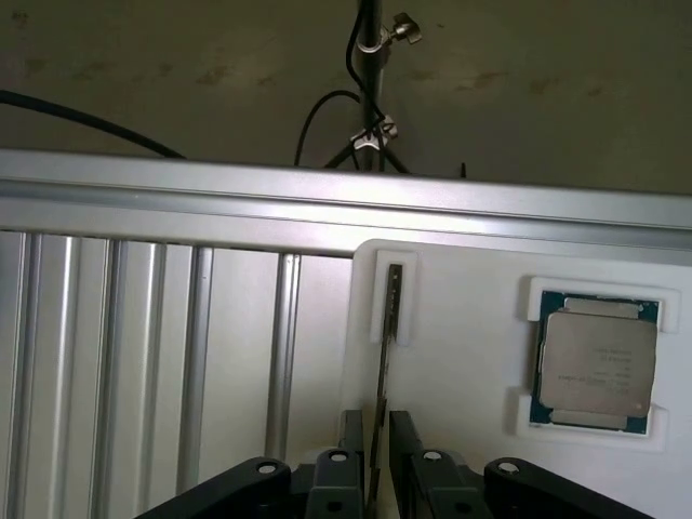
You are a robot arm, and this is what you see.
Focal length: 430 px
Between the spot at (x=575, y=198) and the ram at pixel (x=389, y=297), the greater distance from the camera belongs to the spot at (x=575, y=198).
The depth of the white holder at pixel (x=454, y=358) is 0.180 meters.
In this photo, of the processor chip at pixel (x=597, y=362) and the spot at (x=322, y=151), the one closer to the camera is the processor chip at pixel (x=597, y=362).
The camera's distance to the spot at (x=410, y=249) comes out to 0.182 meters.
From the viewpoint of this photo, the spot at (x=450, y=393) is 0.180 meters away.
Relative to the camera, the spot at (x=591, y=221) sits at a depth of 0.184 meters.
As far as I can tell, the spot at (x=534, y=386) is 0.167 meters from the camera.
